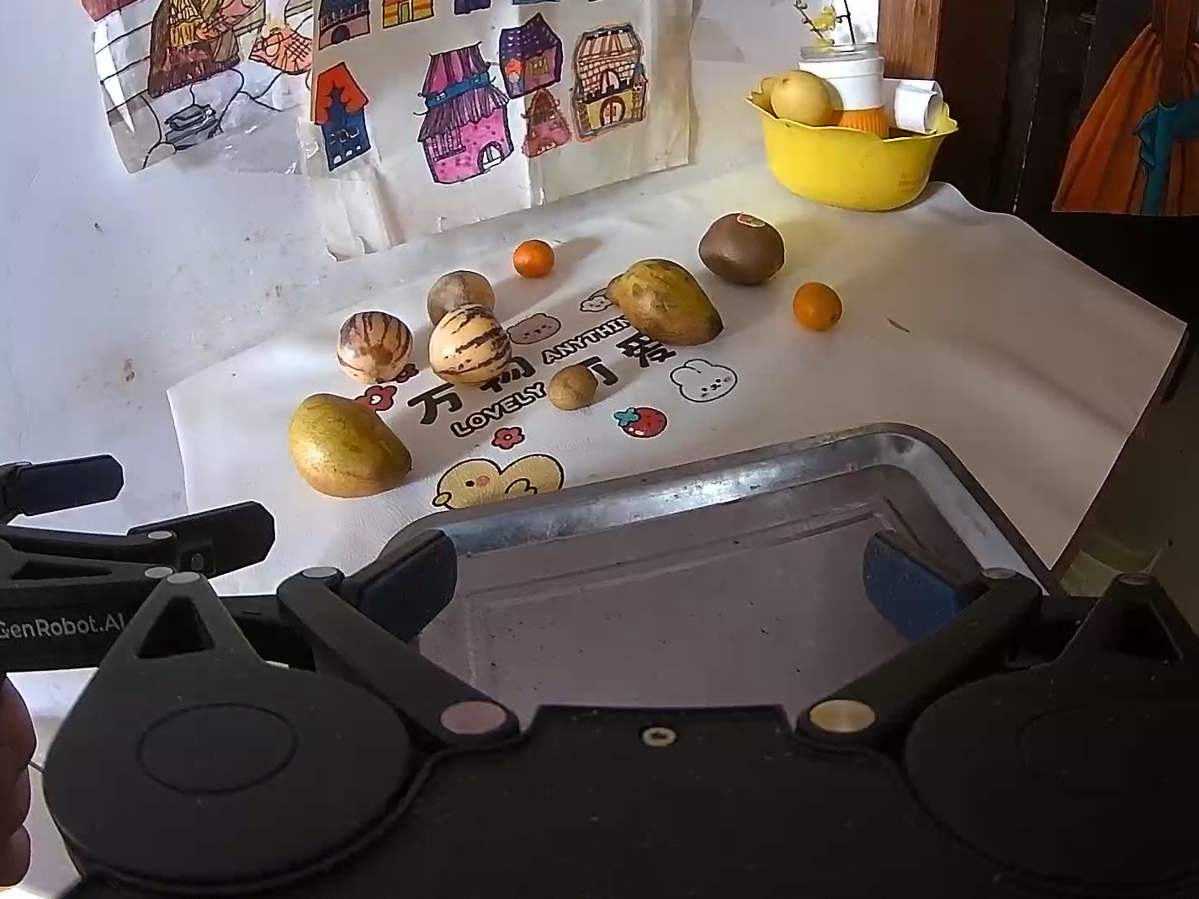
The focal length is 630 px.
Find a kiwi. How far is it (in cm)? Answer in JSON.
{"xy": [743, 251], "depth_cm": 46.3}
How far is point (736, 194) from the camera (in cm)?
62.0
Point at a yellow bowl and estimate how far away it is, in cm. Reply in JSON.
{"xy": [841, 167], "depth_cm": 53.3}
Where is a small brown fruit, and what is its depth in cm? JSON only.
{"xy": [575, 384], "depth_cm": 36.9}
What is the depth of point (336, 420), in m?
0.302
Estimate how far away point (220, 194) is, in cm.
37.0
